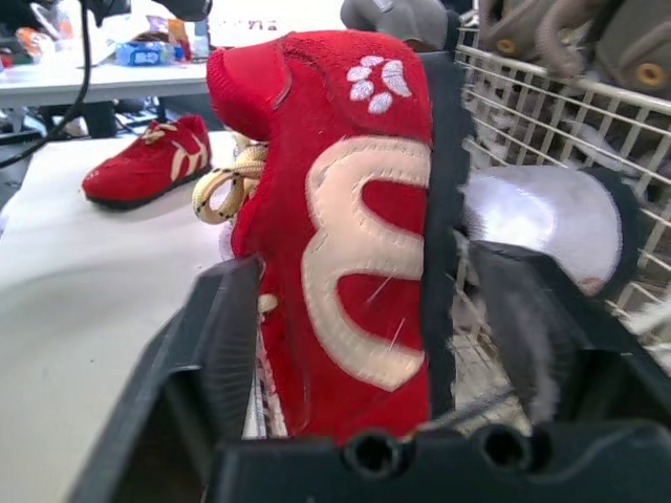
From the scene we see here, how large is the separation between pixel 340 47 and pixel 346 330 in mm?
76

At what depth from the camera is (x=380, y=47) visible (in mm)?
109

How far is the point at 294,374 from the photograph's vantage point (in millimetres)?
118

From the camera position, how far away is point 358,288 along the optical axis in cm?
11.2

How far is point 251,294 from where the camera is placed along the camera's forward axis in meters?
0.10

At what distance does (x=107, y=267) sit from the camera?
1.121 feet

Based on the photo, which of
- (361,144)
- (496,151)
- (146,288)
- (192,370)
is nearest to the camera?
(192,370)

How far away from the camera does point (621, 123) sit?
14.6cm

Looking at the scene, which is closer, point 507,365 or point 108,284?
point 507,365

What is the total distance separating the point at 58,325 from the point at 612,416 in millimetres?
324

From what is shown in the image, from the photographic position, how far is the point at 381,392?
0.12 m

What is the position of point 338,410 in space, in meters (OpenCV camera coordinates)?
(0.000, 0.047, 0.121)

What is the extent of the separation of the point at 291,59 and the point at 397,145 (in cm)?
3.6

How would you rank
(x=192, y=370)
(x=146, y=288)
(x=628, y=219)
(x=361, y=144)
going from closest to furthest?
(x=192, y=370) < (x=361, y=144) < (x=628, y=219) < (x=146, y=288)

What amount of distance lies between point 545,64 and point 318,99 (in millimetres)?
112

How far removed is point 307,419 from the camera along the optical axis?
4.78 inches

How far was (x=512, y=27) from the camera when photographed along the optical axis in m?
0.19

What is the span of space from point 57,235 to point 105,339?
0.16 metres

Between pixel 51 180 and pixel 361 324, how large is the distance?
499 millimetres

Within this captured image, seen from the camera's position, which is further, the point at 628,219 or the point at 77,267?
the point at 77,267

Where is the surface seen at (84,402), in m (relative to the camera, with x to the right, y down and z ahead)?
(-0.145, 0.087, 0.233)

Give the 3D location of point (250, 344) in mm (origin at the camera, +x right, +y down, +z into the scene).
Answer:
(-19, 20, 90)
